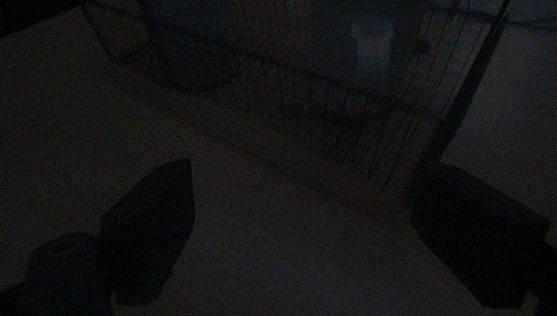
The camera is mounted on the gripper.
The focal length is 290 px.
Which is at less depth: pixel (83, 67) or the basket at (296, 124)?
the basket at (296, 124)
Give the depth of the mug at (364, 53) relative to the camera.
179mm
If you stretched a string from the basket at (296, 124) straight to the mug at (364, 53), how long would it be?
97mm
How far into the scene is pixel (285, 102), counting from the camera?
284mm
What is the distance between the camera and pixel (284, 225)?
198mm
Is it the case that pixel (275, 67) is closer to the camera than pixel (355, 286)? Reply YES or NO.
NO
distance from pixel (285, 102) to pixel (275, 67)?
66mm
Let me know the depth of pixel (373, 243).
185mm
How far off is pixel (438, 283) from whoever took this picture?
167mm
